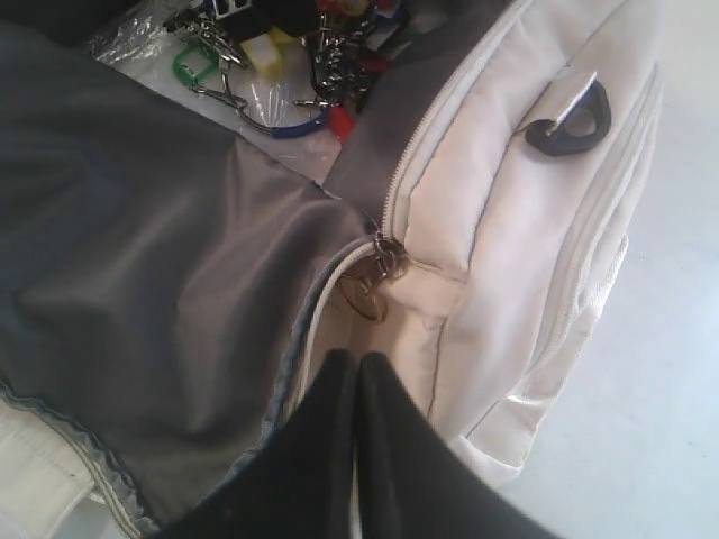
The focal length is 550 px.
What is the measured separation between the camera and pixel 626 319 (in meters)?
0.387

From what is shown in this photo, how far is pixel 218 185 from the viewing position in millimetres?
334

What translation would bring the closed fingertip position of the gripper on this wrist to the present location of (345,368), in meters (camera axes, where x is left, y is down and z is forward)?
(0.002, -0.009, -0.015)

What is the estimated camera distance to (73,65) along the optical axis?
1.142 feet

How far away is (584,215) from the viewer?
0.752ft

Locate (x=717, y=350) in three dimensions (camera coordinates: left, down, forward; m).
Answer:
(-0.244, 0.071, 0.379)

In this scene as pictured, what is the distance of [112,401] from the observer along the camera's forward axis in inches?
12.78

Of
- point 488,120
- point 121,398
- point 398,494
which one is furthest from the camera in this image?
point 121,398

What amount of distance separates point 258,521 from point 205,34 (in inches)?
15.83

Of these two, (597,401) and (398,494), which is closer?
(398,494)

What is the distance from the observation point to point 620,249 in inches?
14.93

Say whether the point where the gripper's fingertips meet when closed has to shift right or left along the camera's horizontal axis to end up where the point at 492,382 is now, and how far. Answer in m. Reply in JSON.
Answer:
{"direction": "right", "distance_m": 0.054}

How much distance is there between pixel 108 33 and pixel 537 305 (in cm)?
35.9

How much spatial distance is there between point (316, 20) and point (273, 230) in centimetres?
19.7

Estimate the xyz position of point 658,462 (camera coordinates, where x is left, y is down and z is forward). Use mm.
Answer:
(-190, 137, 354)

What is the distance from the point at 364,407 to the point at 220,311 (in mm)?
223

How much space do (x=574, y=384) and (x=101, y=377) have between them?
0.974ft

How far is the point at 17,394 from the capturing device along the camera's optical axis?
1.101 ft

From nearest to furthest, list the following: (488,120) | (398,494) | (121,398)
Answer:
(398,494) < (488,120) < (121,398)

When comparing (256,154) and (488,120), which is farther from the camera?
(256,154)

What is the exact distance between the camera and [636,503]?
0.345 metres

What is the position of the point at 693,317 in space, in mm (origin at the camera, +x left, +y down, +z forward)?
(-233, 49, 388)

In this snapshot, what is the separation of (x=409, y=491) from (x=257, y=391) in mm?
237

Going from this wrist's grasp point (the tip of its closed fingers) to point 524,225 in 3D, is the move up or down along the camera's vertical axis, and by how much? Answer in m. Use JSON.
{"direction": "up", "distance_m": 0.040}

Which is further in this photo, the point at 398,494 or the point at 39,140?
the point at 39,140

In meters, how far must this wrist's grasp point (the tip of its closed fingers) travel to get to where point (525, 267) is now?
0.119

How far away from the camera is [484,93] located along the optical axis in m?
0.241
